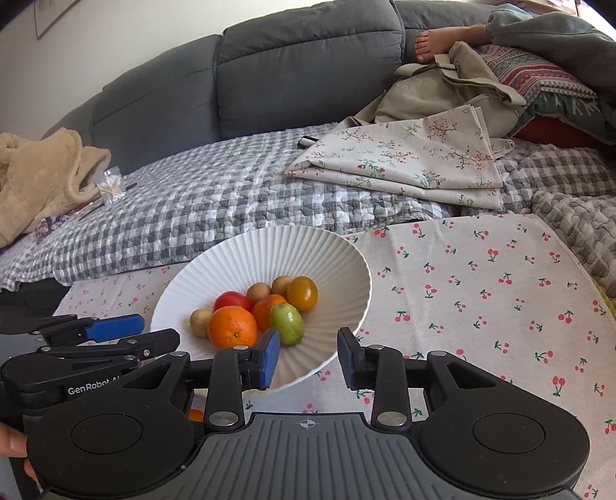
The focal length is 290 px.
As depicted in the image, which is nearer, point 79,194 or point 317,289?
point 317,289

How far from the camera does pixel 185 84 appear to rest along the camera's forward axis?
0.743m

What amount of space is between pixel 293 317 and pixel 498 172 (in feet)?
1.133

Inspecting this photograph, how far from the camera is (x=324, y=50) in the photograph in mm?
637

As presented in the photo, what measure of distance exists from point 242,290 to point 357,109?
60.7 centimetres

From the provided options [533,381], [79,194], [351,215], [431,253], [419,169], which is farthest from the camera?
[79,194]

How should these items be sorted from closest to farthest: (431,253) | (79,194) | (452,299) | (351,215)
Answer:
1. (452,299)
2. (431,253)
3. (351,215)
4. (79,194)

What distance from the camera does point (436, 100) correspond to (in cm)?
47.5

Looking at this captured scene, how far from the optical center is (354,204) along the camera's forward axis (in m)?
0.356

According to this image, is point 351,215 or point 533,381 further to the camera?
point 351,215

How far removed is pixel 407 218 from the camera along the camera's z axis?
0.316 metres

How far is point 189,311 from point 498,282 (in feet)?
1.035

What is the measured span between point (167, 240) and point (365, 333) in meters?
0.318

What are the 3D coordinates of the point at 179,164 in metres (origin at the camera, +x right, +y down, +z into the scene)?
(-0.357, -0.280, 0.698)

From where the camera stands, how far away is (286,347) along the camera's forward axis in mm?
235

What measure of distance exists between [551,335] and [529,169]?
0.897 feet

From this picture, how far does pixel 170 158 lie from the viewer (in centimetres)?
76.7

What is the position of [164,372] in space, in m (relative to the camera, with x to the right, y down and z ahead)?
(-0.047, 0.035, 0.080)

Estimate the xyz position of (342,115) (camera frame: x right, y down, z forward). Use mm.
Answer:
(88, -403, 690)

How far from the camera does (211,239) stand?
0.382 metres

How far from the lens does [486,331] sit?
0.210 m

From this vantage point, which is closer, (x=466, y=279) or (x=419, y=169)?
(x=466, y=279)

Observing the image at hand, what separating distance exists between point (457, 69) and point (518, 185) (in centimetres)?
36.1
